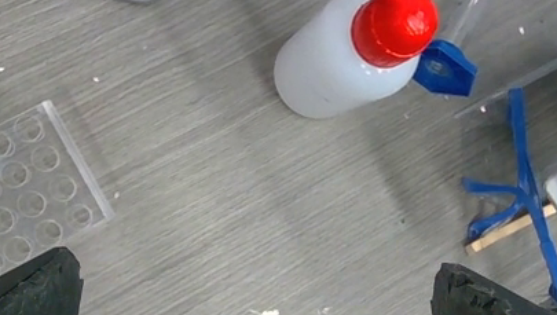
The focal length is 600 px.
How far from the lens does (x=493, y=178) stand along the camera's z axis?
437 millimetres

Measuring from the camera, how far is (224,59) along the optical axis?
0.39 meters

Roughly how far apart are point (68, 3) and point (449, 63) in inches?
9.53

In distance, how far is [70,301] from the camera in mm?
139

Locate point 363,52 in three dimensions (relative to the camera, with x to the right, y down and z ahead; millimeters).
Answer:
(40, -49, 287)

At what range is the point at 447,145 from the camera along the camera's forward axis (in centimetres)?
42.9

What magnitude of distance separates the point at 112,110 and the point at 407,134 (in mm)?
201

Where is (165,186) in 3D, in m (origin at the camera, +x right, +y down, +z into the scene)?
(-0.072, 0.019, 0.378)

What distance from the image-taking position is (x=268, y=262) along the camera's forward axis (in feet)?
1.29

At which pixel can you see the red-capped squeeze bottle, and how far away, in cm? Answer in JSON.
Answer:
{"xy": [330, 65], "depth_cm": 30.5}

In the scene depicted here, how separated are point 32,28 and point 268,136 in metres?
0.16

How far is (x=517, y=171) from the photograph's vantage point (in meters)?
0.44

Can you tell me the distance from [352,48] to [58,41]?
187 millimetres

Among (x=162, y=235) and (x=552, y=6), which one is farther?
(x=552, y=6)

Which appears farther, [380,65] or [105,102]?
[105,102]

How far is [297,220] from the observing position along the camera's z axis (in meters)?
0.40

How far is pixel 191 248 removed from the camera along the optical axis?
38.0 centimetres

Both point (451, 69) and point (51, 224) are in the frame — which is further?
point (451, 69)
